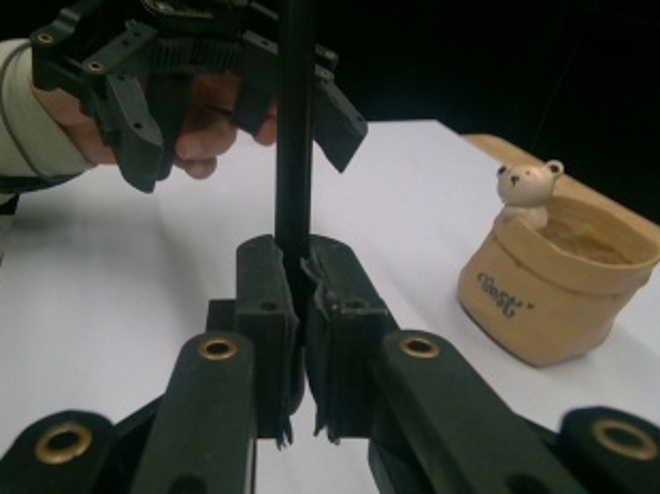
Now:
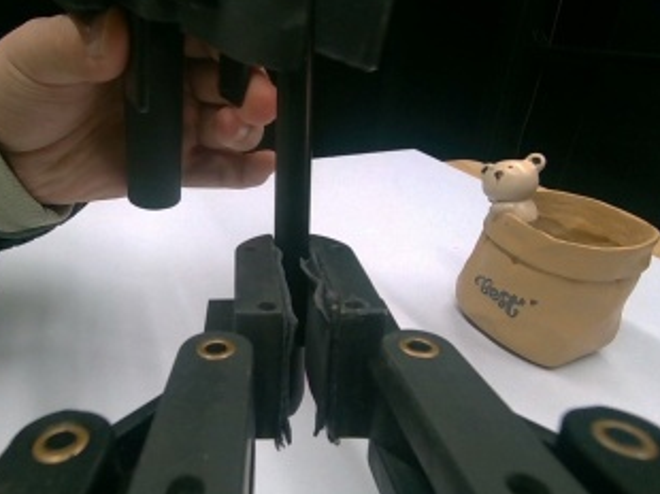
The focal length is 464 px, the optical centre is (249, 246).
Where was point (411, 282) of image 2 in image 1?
[417, 268]
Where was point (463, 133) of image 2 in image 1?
[487, 100]
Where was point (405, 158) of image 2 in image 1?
[423, 130]
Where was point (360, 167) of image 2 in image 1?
[379, 138]
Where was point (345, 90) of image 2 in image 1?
[371, 46]
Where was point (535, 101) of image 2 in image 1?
[567, 72]
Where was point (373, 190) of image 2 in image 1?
[389, 166]
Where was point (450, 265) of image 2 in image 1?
[456, 253]
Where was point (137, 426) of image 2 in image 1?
on the gripper
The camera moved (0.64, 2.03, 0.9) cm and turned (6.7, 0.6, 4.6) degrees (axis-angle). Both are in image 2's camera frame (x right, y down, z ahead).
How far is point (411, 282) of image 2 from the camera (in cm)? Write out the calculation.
Match in image 1: (417, 268)
Lens distortion: small
Without the rotation = (417, 268) rotated by (-6.7, -0.6, -4.6) degrees = (417, 309)
Disparity in y = 309 - 282 = 27 px
Pixels from centre = 309 - 246 = 63 px
Depth = (focal length · move down - pixels from centre · move ahead) / disparity = (464 · 2.03 - 63 · 0.9) / 27 = (941.92 - 56.7) / 27 = 885.22 / 27 = 32.8 cm
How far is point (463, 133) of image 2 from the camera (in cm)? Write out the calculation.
Match in image 1: (487, 100)
Lens distortion: small
Without the rotation = (487, 100) rotated by (-6.7, -0.6, -4.6) degrees = (464, 141)
Disparity in y = 141 - 133 = 8 px, too small to triangulate
Depth ≈ 140.5 cm
